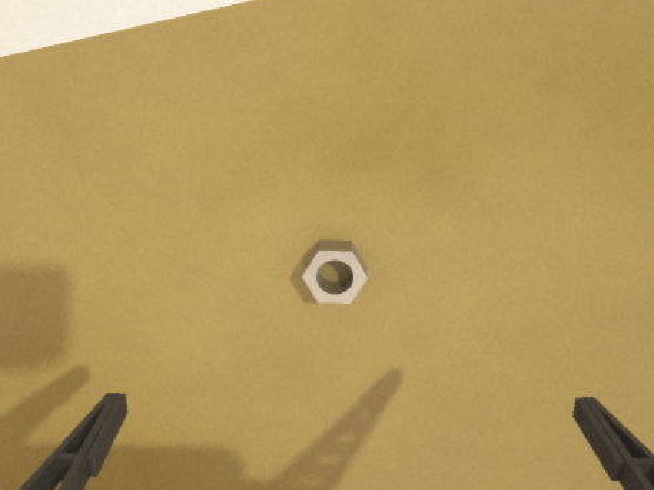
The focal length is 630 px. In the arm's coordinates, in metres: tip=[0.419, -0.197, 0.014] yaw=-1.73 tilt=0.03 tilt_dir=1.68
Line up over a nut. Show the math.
Nut: pixel (329, 287)
Going straight down, the gripper lands at: (347, 273)
Error right in the image ≈ -0.007 m
Error up in the image ≈ -0.003 m
Image right, in the arm's axes = (cos(yaw), sin(yaw)) = (cos(-1.73), sin(-1.73)) = (-0.159, -0.987)
Image up, in the arm's axes = (-sin(yaw), cos(yaw)) = (0.987, -0.159)
Move = error right * image right + error up * image up = -0.007 * (-0.159, -0.987) + (-0.003) * (0.987, -0.159) = (-0.002, 0.007) m
New position = tip + move = (0.419, -0.197) + (-0.002, 0.007) = (0.417, -0.190) m
Length of the move = sqrt((-0.002)^2 + 0.007^2) = 0.007 m
Lined up before the move (within 0.02 m)? 0.007 < 0.02, so yes
